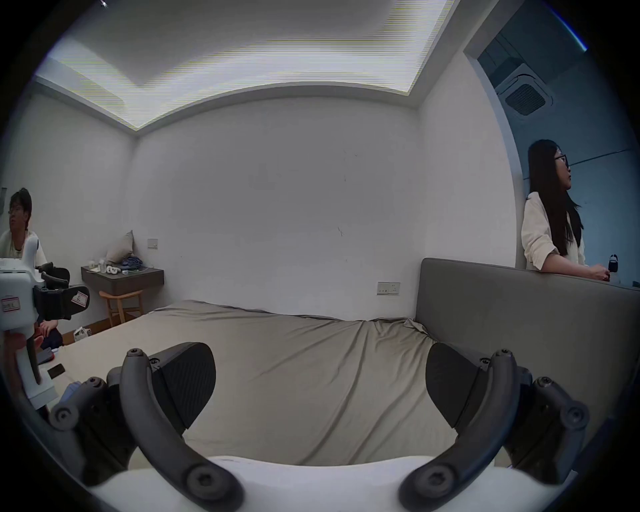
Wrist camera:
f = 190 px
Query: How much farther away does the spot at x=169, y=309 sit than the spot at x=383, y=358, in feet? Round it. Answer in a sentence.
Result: The spot at x=169, y=309 sits deeper in the scene than the spot at x=383, y=358, by 1 ft.
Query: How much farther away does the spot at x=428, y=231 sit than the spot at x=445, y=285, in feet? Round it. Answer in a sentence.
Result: The spot at x=428, y=231 sits deeper in the scene than the spot at x=445, y=285, by 1 ft.
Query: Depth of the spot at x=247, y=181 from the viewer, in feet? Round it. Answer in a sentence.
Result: The z-distance from the camera to the spot at x=247, y=181 is 4 ft.
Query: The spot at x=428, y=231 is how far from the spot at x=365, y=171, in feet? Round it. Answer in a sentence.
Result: The segment joining the spot at x=365, y=171 and the spot at x=428, y=231 has a length of 2 ft.
